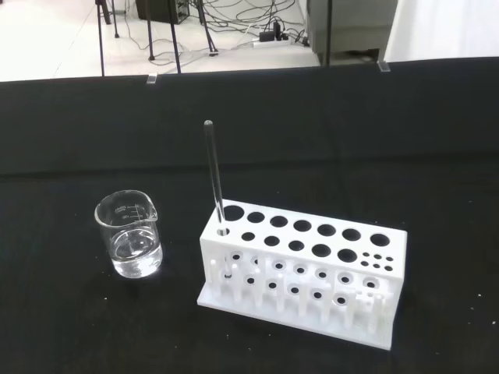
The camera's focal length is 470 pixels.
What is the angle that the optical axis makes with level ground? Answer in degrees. 41 deg
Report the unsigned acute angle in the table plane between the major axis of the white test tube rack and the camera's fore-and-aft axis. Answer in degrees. 72 deg
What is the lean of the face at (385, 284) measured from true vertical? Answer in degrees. 4 deg
